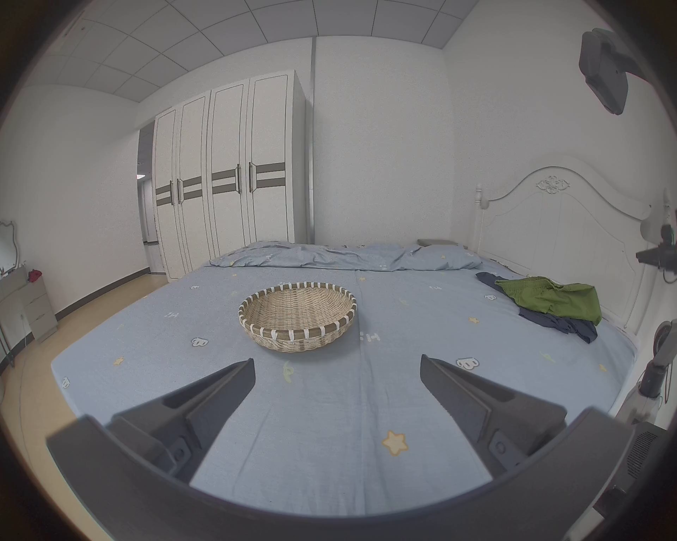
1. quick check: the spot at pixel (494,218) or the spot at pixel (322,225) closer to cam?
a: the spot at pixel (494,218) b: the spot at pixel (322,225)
a
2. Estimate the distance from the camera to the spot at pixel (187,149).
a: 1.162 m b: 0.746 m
a
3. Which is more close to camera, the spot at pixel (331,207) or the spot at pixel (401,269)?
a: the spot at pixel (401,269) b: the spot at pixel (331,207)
a
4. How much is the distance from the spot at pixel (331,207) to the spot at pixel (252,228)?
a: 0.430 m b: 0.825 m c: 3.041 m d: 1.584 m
b
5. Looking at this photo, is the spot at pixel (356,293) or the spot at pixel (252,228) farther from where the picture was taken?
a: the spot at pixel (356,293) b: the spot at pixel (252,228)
b
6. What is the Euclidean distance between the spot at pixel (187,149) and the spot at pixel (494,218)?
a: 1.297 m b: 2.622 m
b
